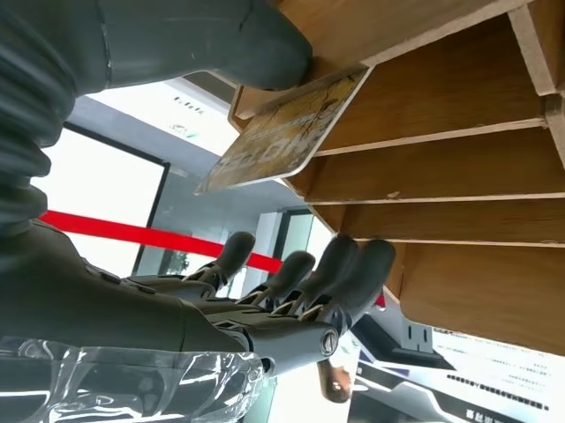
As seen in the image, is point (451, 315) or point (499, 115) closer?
point (499, 115)

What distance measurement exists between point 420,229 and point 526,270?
0.184 feet

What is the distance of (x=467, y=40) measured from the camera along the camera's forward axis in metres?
0.11

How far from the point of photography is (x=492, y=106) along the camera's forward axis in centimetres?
9.2

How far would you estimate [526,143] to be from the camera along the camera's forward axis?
104 mm

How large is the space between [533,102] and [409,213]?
7.3 cm

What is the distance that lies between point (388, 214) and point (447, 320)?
6.2cm

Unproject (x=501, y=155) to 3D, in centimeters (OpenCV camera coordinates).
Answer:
(6.4, -1.6, 10.8)

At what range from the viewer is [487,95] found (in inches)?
3.70

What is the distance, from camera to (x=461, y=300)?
0.17m

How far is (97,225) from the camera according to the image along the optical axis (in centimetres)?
96.6

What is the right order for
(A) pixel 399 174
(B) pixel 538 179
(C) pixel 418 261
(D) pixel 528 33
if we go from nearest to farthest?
1. (D) pixel 528 33
2. (B) pixel 538 179
3. (A) pixel 399 174
4. (C) pixel 418 261

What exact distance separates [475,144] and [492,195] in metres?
0.02

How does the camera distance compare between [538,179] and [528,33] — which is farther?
[538,179]

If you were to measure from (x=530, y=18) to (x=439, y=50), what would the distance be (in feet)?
0.15

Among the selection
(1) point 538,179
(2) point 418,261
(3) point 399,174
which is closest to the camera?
(1) point 538,179

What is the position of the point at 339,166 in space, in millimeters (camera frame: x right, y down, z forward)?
(24, -19, 160)

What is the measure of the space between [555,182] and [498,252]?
8.5 centimetres

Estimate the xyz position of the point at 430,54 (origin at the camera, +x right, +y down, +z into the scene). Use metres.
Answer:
(0.046, -0.048, 0.115)

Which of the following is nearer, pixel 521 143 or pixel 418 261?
pixel 521 143

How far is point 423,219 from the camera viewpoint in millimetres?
146

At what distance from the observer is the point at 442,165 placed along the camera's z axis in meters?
0.12

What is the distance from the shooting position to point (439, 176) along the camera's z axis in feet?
0.40
